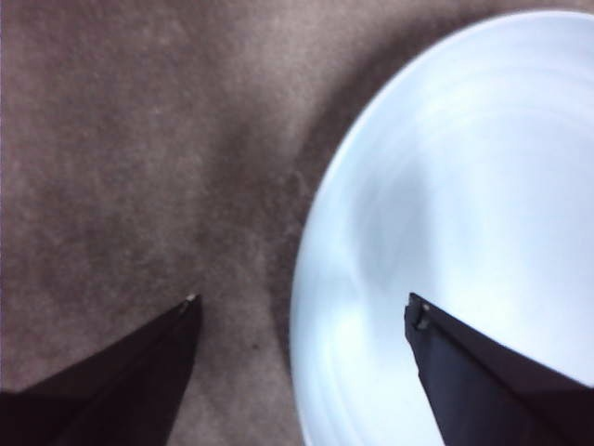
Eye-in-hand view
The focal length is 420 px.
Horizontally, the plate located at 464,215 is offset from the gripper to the right.
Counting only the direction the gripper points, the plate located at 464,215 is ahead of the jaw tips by 3.3 centimeters.
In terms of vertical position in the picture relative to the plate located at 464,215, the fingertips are further down.
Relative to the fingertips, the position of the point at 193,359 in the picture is lower.
